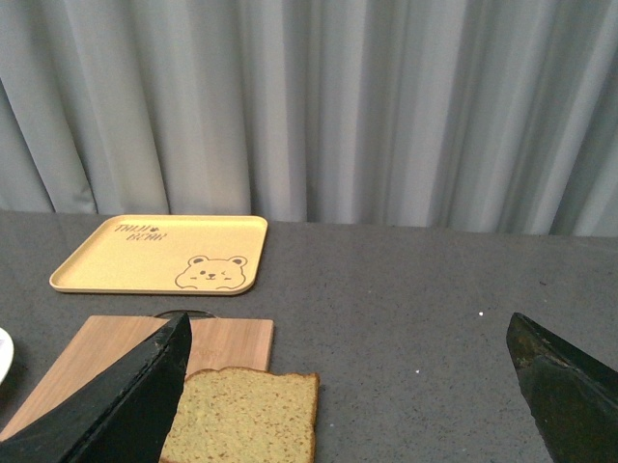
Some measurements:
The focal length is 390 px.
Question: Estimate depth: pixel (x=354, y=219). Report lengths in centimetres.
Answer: ~76.1 cm

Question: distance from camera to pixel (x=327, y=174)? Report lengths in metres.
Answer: ~0.741 m

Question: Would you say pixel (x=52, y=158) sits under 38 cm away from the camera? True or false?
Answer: False

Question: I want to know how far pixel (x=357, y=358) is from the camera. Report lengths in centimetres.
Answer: ~45.4 cm

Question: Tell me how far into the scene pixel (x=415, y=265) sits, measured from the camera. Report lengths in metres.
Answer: ~0.628 m

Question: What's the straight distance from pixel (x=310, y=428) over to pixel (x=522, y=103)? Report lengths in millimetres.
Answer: ~583 mm

